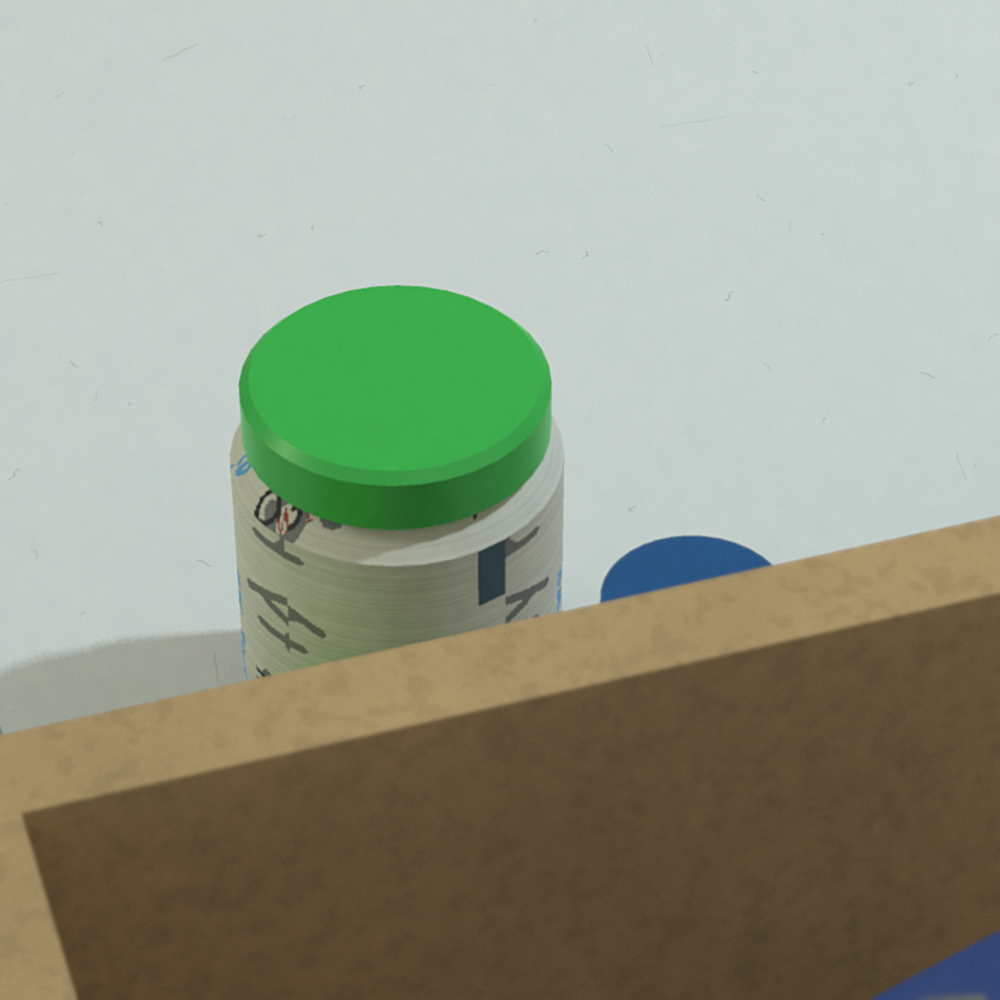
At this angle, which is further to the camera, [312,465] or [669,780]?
[312,465]

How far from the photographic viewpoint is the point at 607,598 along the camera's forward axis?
1.825 feet

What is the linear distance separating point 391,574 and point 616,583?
0.397 feet

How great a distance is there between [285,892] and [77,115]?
497 mm

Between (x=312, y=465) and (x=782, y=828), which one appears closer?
(x=782, y=828)

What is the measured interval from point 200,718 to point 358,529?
237 millimetres

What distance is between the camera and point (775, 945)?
1.597 feet

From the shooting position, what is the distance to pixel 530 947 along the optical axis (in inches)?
18.53

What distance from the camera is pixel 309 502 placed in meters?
0.671

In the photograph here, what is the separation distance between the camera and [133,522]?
2.610 feet

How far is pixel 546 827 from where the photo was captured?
456mm

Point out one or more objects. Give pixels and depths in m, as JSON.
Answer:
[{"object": "jar", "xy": [392, 478], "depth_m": 0.662}]

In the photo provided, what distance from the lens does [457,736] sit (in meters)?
0.440

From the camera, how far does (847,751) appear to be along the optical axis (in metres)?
0.465

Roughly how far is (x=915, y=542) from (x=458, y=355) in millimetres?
238

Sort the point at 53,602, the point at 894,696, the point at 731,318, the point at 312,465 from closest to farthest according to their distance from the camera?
the point at 894,696, the point at 312,465, the point at 53,602, the point at 731,318

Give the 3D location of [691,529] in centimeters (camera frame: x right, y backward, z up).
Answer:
(4.3, -79.4, -0.7)

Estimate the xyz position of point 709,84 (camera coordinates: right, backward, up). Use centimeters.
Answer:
(5.5, -92.6, 10.9)
